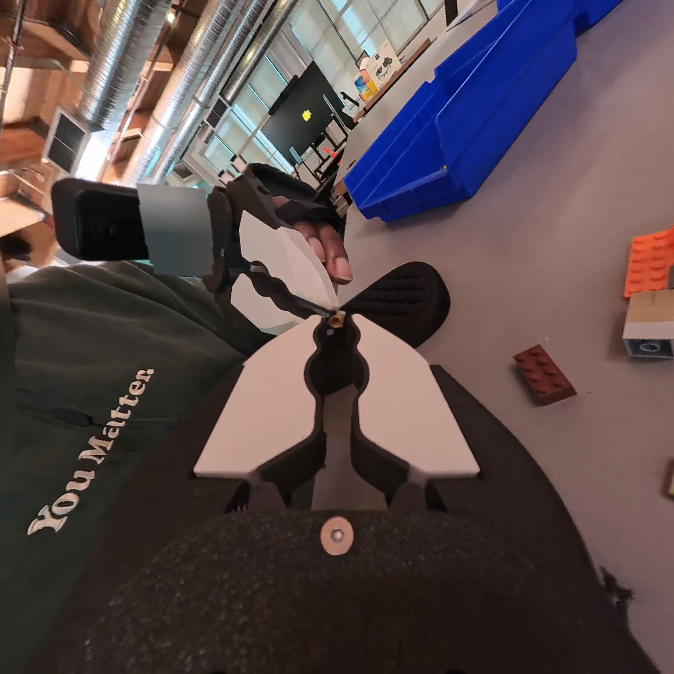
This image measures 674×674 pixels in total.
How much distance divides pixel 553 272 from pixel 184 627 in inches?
10.14

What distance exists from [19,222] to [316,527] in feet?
18.474

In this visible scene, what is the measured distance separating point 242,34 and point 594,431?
682.5 centimetres

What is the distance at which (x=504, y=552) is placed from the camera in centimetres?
4.8

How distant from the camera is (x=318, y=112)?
15.005 ft

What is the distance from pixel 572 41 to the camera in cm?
36.6

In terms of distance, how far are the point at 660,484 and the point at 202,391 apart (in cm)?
31.0

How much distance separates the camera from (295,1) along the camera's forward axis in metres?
4.756

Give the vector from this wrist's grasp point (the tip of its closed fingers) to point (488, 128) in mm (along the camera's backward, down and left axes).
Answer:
(-188, -236, -178)

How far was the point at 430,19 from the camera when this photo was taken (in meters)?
4.733

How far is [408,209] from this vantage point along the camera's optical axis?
427 mm

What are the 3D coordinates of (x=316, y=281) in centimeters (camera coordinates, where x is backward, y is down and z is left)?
(-14.4, -2.8, 1.0)

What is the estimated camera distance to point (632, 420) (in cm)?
12.8

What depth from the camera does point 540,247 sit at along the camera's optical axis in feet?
0.742

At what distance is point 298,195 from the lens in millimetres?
1570

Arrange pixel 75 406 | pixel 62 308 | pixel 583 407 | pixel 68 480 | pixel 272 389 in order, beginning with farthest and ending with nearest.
pixel 62 308, pixel 75 406, pixel 68 480, pixel 583 407, pixel 272 389

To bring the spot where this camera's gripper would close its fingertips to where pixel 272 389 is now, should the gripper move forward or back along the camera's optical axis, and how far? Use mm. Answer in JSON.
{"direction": "back", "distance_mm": 59}

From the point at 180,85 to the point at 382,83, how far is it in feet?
12.737

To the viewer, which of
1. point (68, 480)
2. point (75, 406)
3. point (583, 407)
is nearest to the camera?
point (583, 407)

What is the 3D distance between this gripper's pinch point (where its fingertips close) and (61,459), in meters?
0.220

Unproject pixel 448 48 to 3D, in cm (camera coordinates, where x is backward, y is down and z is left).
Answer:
(-90.3, -92.0, -35.5)

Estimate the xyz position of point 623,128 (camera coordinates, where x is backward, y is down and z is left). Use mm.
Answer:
(-243, -179, -247)

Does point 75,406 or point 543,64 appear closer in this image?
point 75,406

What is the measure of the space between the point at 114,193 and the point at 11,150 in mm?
5093

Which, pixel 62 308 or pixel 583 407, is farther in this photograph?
pixel 62 308

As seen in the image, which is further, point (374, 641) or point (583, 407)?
point (583, 407)

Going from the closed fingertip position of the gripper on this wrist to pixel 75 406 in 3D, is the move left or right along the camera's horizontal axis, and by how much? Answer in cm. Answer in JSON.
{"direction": "left", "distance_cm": 20.5}
